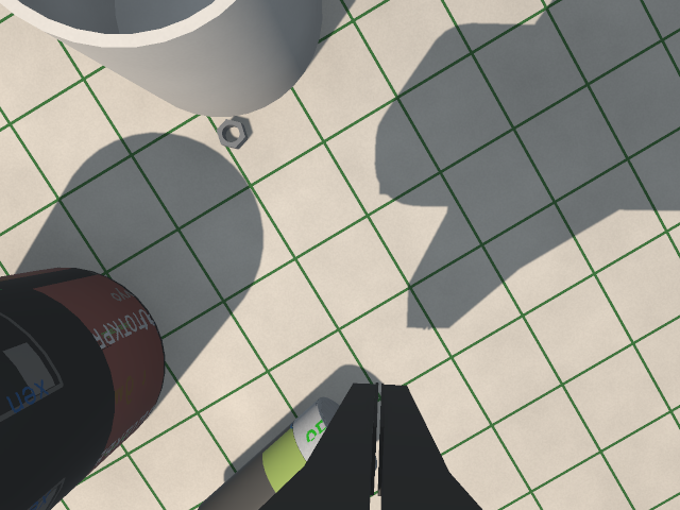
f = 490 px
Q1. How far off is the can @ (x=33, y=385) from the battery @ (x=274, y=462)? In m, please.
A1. About 0.081 m.

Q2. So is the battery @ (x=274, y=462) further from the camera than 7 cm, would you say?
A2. Yes.

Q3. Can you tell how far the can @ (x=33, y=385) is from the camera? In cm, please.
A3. About 12.6 cm.

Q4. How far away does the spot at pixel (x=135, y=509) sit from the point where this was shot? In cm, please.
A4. About 20.7 cm.

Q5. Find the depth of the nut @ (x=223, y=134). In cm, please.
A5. About 18.9 cm.

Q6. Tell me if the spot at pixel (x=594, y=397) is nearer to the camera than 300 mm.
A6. Yes.

